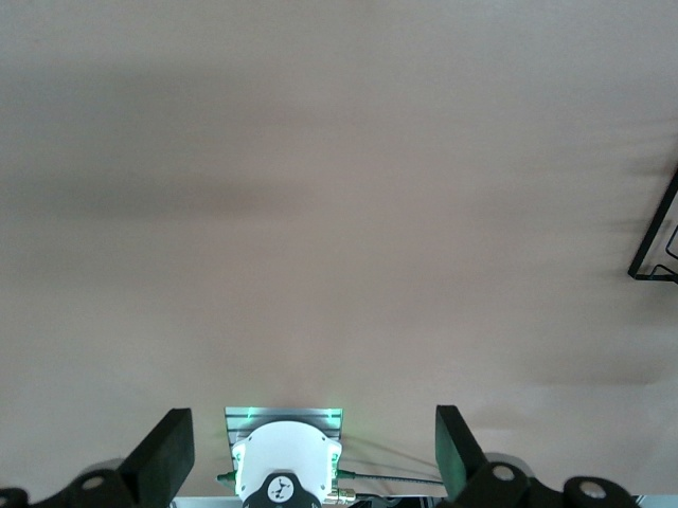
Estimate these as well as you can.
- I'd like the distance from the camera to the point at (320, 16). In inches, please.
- roughly 15.6 inches
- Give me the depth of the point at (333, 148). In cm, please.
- roughly 46.2 centimetres
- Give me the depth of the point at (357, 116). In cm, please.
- roughly 44.6 centimetres
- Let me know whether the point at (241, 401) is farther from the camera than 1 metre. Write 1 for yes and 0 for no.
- 0
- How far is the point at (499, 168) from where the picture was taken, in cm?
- roughly 48.1 centimetres
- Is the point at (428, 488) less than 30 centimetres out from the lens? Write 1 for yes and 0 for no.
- 0
